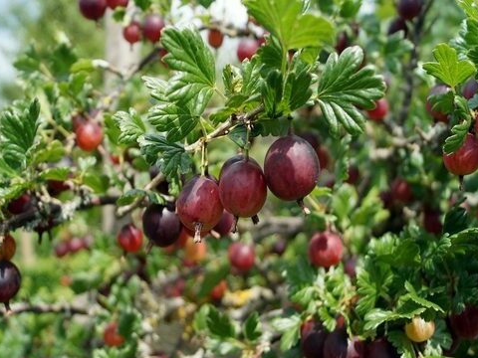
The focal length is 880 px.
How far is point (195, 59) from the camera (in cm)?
28.5
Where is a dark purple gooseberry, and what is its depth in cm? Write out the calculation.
Pixel: (291, 169)
Endpoints: (288, 135), (306, 212)
Apparent size = √((306 - 288)² + (212 - 135)²) = 79 px
Physical size ≈ 2.5 cm
Distance = focal length × physical size / apparent size = 880 × 2.5 / 79 = 27.8 cm
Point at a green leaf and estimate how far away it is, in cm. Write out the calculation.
Pixel: (348, 90)
Endpoints: (335, 134), (355, 46)
Apparent size = √((355 - 335)² + (134 - 46)²) = 90 px
Physical size ≈ 2.9 cm
Distance = focal length × physical size / apparent size = 880 × 2.9 / 90 = 28.4 cm
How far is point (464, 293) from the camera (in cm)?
32.8
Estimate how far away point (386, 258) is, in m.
0.336
